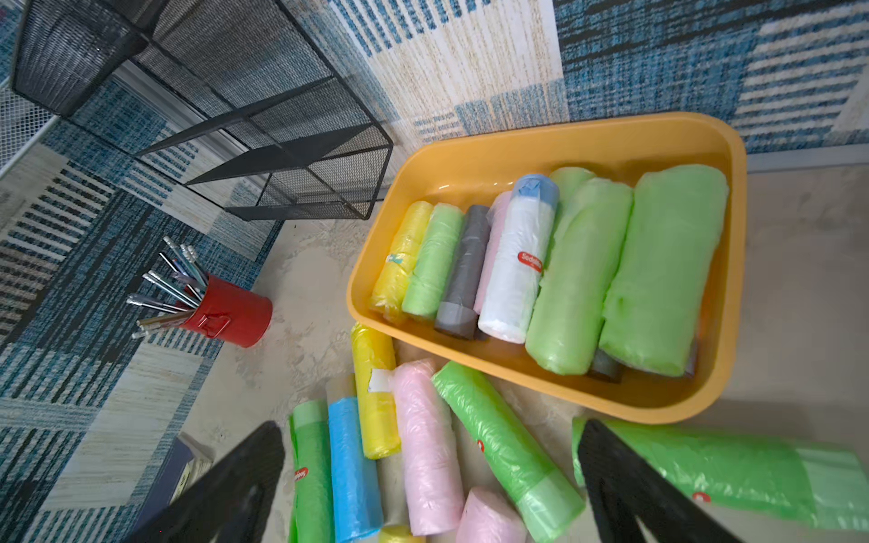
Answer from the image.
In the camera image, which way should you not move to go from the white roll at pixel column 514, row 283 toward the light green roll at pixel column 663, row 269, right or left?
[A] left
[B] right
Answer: A
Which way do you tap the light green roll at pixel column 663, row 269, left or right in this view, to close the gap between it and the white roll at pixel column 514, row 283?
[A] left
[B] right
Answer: A
